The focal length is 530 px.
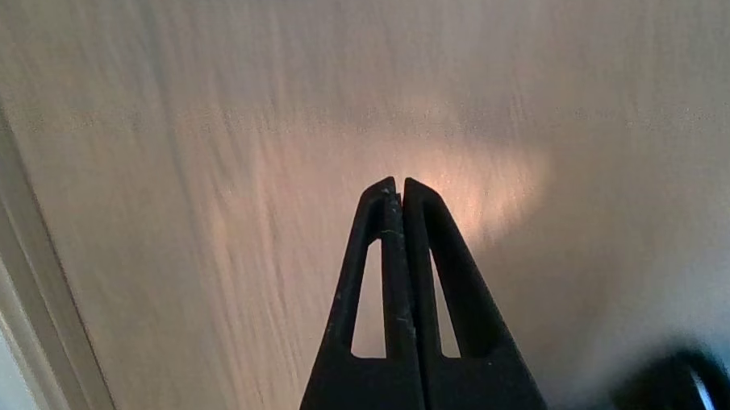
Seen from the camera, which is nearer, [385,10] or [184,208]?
[385,10]

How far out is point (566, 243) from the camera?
1.533 feet

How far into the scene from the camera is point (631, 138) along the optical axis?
0.414 m

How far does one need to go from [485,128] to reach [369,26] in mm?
117

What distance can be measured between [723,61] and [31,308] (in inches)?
21.89

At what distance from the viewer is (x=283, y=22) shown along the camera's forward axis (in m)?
0.358

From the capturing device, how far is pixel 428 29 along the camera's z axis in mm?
365

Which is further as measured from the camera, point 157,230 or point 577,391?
point 577,391

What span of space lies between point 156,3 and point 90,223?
7.65 inches

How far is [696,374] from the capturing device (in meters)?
0.463

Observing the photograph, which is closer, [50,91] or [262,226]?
[50,91]

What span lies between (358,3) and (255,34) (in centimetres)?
7.3

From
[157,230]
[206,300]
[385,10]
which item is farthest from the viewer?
[206,300]

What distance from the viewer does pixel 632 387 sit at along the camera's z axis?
0.555 metres

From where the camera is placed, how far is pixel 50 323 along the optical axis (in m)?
0.438

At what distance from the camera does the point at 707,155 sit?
0.425 m

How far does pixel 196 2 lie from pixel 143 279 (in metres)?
0.250

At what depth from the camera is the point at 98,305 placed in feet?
1.575

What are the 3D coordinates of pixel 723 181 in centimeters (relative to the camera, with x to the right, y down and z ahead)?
(29.4, -1.9, 43.8)

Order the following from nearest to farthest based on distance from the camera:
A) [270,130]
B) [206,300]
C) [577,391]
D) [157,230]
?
[270,130], [157,230], [206,300], [577,391]

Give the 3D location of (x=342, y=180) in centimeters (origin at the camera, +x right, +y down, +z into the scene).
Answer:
(-1.9, -2.0, 42.5)

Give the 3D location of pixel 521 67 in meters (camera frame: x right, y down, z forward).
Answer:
(0.111, -0.098, 0.382)

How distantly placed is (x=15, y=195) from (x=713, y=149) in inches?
21.34
